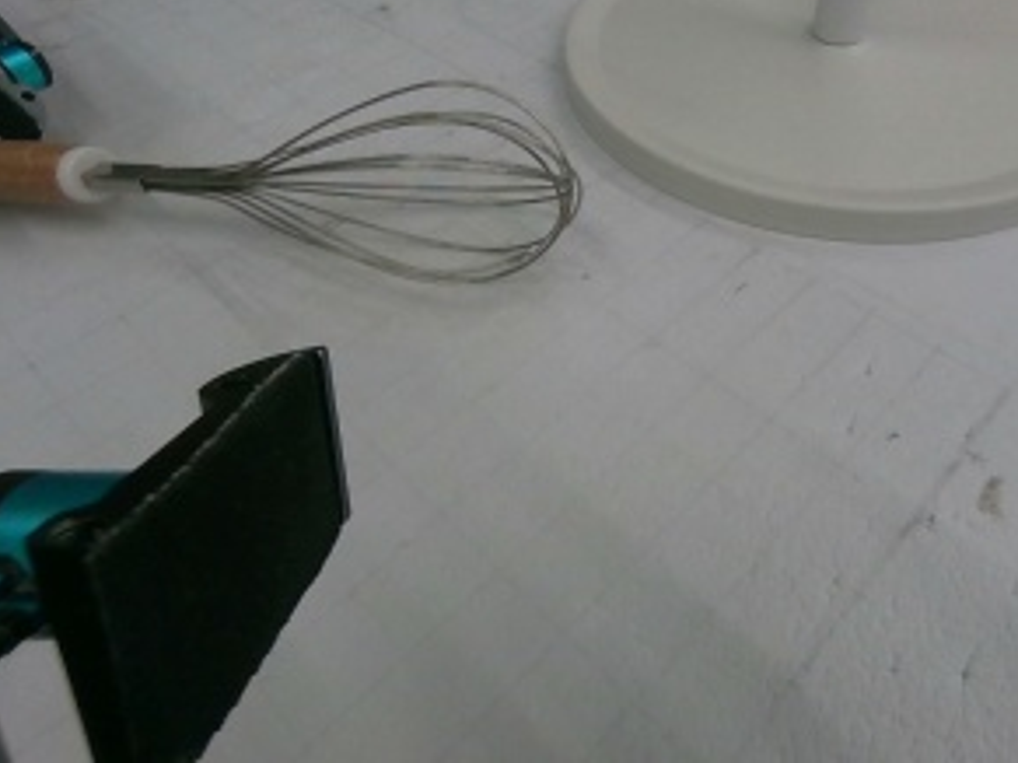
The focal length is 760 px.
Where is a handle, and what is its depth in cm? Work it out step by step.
Pixel: (5, 173)
Endpoints: (12, 200), (14, 140)
Span in pixels = √((14 - 12)² + (200 - 140)²) = 60 px
Real span ≈ 1.8 cm
Depth = focal length · real span / span in pixels = 760 · 1.8 / 60 = 22.8 cm
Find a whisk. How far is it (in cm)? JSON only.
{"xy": [435, 194], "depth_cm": 24.8}
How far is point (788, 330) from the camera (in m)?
0.207
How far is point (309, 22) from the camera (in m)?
0.328
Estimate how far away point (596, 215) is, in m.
0.240
